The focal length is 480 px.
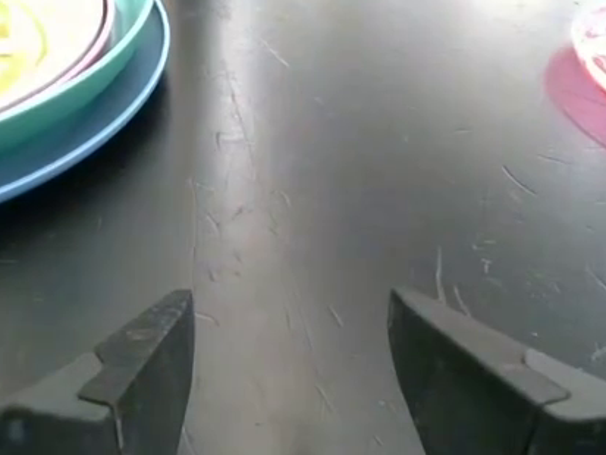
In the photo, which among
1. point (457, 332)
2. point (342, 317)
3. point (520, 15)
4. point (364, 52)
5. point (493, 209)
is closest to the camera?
point (457, 332)

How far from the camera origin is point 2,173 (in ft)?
0.535

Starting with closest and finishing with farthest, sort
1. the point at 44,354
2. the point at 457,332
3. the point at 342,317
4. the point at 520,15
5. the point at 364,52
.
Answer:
the point at 457,332 → the point at 44,354 → the point at 342,317 → the point at 364,52 → the point at 520,15

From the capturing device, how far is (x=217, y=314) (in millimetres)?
171

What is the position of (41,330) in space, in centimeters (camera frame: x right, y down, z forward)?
(-9.0, 3.6, 15.3)

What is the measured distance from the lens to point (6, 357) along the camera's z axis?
0.144 meters

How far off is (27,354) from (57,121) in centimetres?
9.1

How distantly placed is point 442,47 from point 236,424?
28.1 centimetres

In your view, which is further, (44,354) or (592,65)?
(592,65)

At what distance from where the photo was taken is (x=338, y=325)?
17.8 cm

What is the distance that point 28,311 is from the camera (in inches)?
6.16

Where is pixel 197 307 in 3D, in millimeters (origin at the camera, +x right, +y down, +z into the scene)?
(-39, 29, 171)

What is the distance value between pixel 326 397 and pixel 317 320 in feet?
0.095

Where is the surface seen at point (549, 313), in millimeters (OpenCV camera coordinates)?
(97, 34, 201)

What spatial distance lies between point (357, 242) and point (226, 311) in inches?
2.58

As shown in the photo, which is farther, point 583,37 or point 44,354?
point 583,37

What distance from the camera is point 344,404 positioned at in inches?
6.25

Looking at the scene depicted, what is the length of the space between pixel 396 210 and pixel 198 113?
0.364 ft

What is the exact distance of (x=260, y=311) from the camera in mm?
175

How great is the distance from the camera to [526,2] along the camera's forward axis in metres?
0.403

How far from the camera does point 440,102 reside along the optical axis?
0.288 meters

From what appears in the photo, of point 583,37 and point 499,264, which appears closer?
point 499,264

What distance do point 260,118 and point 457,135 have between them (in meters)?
0.107
